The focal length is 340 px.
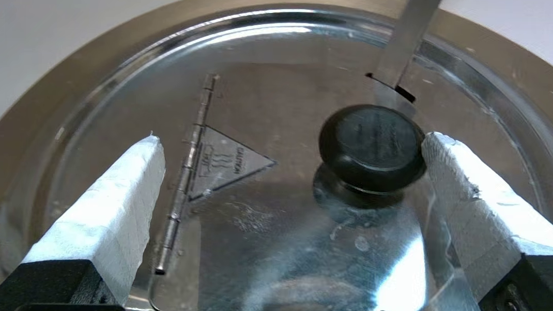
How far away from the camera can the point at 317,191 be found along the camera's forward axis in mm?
144

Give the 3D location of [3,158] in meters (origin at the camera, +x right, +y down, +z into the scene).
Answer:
(-0.127, 0.002, 0.149)

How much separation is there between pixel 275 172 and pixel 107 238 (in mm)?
84

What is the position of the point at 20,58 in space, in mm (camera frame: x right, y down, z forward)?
(-155, -59, 197)

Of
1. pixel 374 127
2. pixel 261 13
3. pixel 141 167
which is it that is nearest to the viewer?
pixel 141 167

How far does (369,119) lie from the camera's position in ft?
0.464

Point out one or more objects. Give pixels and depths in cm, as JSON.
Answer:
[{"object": "black knob", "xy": [372, 148], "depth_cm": 13.4}]

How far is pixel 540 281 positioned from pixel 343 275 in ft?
0.215

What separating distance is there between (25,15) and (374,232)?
0.262 m

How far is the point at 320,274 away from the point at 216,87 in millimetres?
110

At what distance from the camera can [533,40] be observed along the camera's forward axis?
0.667 feet

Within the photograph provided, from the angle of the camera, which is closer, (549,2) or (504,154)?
(504,154)

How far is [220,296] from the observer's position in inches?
4.72

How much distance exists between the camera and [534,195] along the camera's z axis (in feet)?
0.438

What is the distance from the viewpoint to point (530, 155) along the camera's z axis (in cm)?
14.5

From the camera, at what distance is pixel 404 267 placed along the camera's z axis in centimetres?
12.4

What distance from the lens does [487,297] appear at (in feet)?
0.276

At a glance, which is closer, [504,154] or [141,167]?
[141,167]
